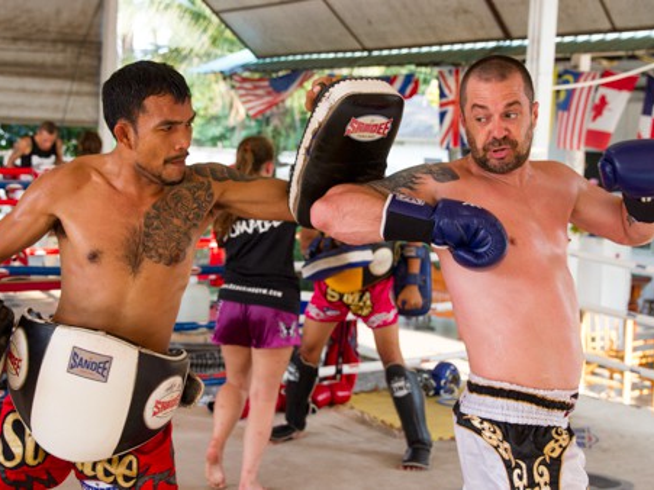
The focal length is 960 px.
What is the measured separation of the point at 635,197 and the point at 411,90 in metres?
6.42

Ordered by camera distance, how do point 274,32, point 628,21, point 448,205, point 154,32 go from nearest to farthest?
point 448,205, point 628,21, point 274,32, point 154,32

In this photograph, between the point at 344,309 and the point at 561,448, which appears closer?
the point at 561,448

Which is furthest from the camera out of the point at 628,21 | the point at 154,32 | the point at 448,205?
the point at 154,32

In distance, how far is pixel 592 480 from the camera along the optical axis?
4.04 metres

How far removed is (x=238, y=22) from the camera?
8.62 meters

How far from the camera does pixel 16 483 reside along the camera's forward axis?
7.72ft

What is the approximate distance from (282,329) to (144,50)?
1746 centimetres

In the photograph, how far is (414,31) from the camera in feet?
23.7

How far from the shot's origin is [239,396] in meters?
3.91

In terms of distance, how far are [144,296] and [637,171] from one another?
4.12 feet

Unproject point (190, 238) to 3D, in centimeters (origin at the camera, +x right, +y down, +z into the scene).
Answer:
(-36, -2, 249)

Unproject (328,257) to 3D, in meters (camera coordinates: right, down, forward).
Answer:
(0.01, 0.05, 4.16)

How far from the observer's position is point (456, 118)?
834 centimetres

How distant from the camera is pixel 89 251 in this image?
7.76 feet

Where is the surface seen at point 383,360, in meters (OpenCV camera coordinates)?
(0.26, 0.53, 4.42)

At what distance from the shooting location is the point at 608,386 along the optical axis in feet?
29.4

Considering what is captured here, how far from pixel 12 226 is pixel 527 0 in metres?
4.55

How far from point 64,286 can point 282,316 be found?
4.78 feet

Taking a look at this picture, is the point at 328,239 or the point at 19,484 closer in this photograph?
the point at 19,484

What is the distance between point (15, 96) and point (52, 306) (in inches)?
81.2

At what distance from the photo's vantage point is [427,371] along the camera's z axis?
5540 millimetres

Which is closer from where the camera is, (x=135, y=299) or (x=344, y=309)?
(x=135, y=299)
